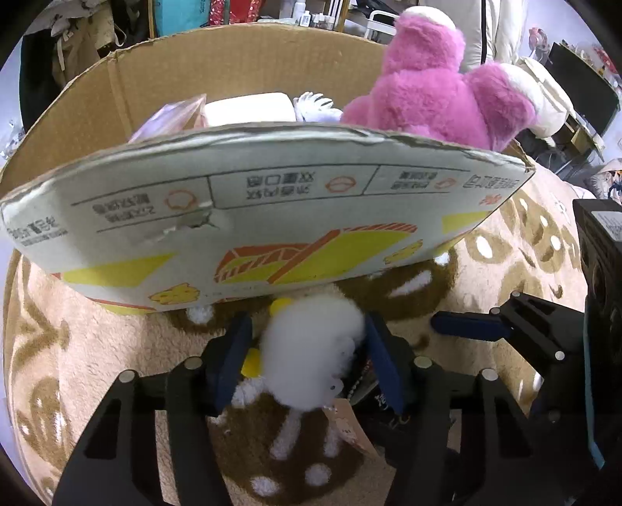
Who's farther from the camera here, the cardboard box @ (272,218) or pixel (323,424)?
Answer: Pixel (323,424) is farther.
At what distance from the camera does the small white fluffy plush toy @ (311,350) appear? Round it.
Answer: 10cm or so.
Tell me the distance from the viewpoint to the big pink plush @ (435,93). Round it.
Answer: That's 6cm.
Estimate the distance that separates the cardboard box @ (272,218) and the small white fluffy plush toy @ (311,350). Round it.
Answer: approx 6cm
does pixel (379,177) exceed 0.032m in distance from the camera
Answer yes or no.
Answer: yes
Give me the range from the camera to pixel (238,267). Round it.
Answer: The depth is 9cm.
